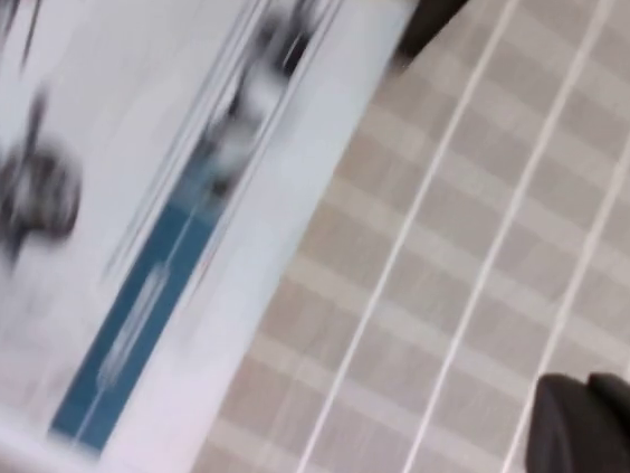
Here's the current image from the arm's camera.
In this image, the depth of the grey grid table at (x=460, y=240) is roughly 35.5 cm.
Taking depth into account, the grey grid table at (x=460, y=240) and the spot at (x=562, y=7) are 14.3 cm apart.
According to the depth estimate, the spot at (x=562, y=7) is 37.6 cm from the camera.
